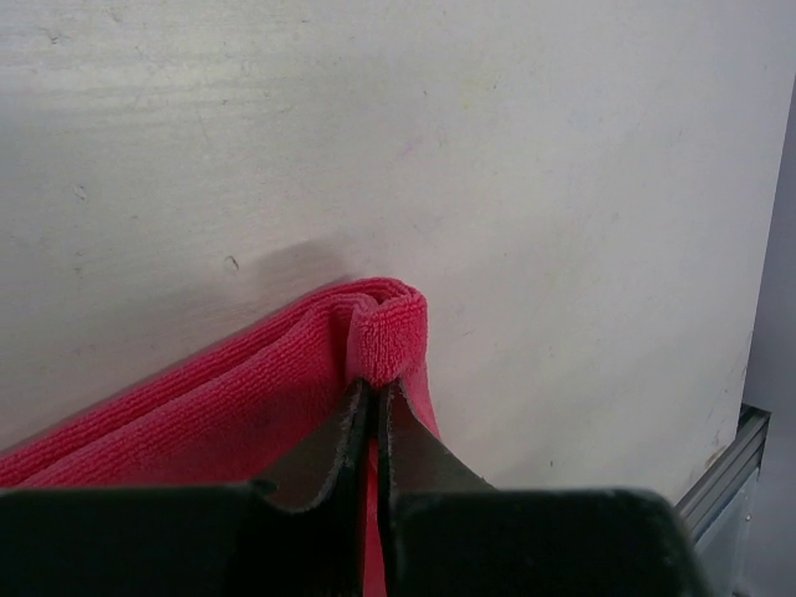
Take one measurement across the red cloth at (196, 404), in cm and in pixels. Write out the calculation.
Actual size ≈ 10.7 cm
Edges: (24, 446), (424, 350)
Size in pixels = sqrt((424 - 24)^2 + (446 - 350)^2) = 411 px
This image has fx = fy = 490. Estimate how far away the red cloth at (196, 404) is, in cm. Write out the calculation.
Depth = focal length * actual size / size in pixels = 490 * 10.7 / 411 = 12.8 cm
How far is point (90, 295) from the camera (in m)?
0.123
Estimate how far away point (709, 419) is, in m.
0.442
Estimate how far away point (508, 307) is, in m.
0.226
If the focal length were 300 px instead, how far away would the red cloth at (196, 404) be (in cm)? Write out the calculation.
Depth = focal length * actual size / size in pixels = 300 * 10.7 / 411 = 7.8 cm
